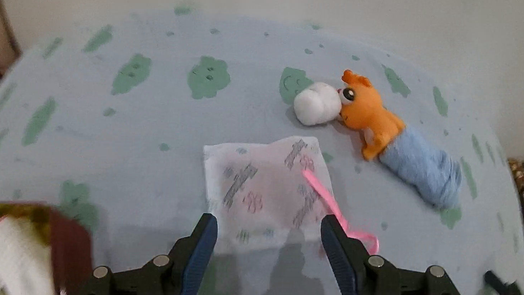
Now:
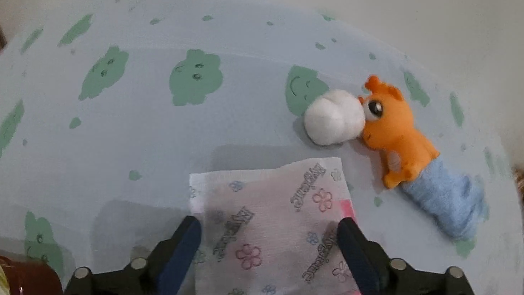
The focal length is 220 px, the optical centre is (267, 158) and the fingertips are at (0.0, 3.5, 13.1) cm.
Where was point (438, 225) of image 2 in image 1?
[419, 194]
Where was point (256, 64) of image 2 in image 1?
[256, 67]
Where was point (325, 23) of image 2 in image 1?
[313, 32]
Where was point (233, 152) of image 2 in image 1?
[239, 131]
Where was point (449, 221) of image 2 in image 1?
[428, 189]
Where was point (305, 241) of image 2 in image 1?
[296, 191]
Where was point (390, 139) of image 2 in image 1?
[363, 118]
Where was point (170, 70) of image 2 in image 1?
[188, 73]
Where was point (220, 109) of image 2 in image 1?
[229, 101]
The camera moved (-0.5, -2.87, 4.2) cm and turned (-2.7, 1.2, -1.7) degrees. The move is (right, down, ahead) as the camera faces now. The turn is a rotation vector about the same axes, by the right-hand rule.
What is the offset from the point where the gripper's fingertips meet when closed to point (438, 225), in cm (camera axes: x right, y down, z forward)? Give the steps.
Match in image 1: (419, 194)
Lens distortion: too large to triangulate
Estimated depth ≈ 15.2 cm
Right of the camera ≈ 16.0 cm
Down from the camera ≈ 6.3 cm
From the fingertips = (right, down, depth) - fingertips = (16.0, 6.3, 15.2) - (0.0, 3.5, 13.1) = (16.0, 2.8, 2.1) cm
Between the fingers? no
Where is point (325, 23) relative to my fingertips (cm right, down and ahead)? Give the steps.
Match in image 1: (313, 32)
Lens distortion: too large to triangulate
Estimated depth ≈ 24.1 cm
Right of the camera ≈ 7.6 cm
Down from the camera ≈ -17.6 cm
From the fingertips = (right, down, depth) - fingertips = (7.6, -17.6, 24.1) - (0.0, 3.5, 13.1) = (7.6, -21.1, 11.0) cm
Between the fingers? no
